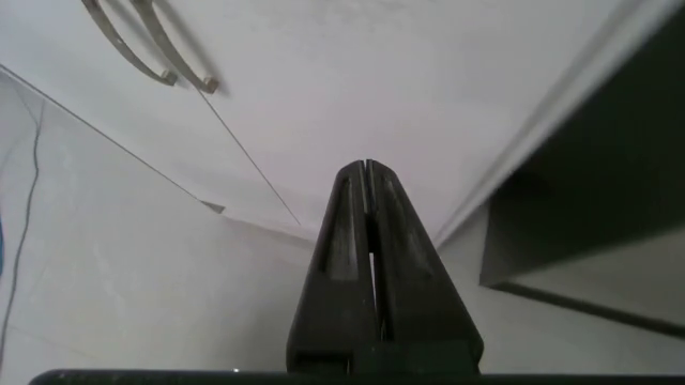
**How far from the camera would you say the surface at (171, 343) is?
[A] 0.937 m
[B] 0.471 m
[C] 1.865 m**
A

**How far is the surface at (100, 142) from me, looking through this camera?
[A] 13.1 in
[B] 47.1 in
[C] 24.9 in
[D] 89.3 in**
B

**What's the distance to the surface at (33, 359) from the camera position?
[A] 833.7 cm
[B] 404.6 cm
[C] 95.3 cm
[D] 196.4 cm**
C

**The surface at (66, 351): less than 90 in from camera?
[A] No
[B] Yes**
B

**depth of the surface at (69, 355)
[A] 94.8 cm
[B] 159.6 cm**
A

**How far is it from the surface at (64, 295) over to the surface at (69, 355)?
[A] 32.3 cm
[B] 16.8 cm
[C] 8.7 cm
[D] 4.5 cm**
B

